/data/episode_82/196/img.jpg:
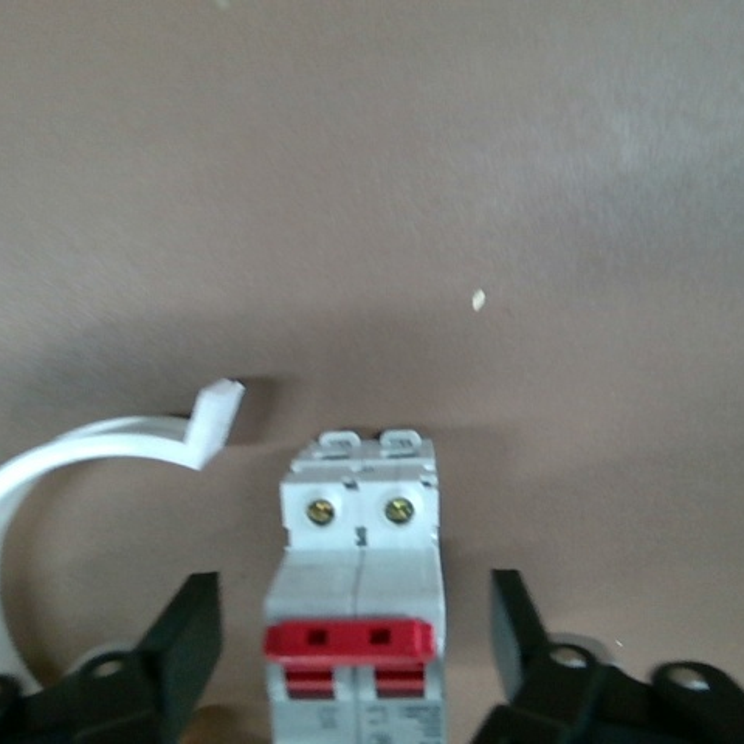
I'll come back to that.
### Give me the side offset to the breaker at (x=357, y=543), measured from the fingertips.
0.2cm right.

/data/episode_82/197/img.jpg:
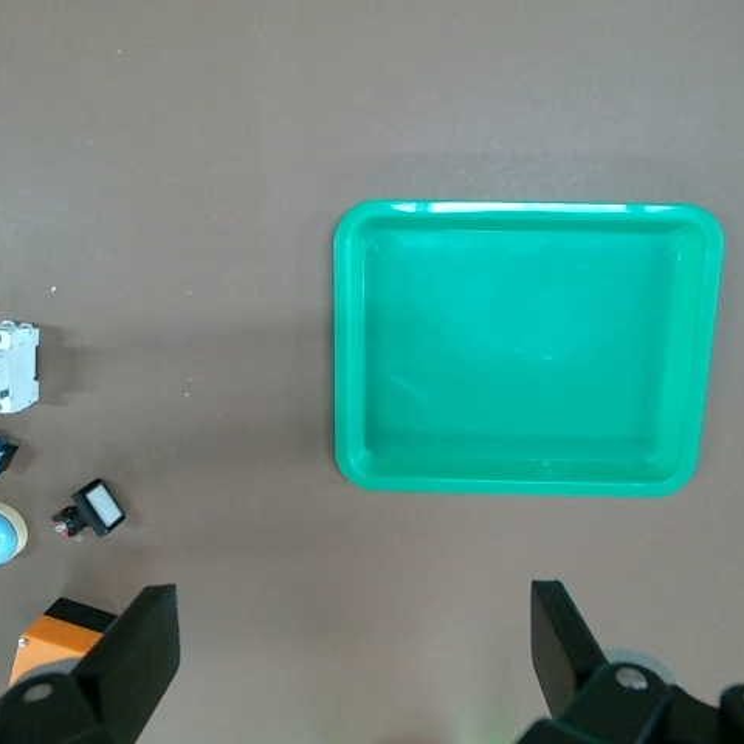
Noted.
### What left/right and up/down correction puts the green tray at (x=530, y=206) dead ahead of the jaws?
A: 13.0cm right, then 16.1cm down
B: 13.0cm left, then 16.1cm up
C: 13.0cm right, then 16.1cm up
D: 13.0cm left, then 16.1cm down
C

